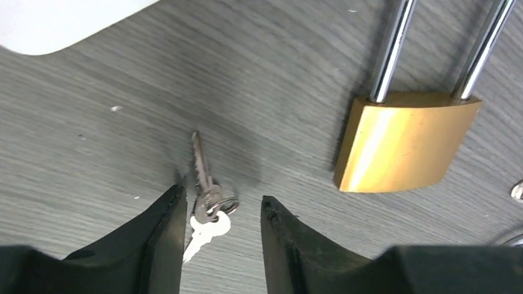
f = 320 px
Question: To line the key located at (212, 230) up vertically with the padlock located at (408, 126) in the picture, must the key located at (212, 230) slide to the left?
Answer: No.

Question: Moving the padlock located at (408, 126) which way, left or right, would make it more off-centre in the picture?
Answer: Right.

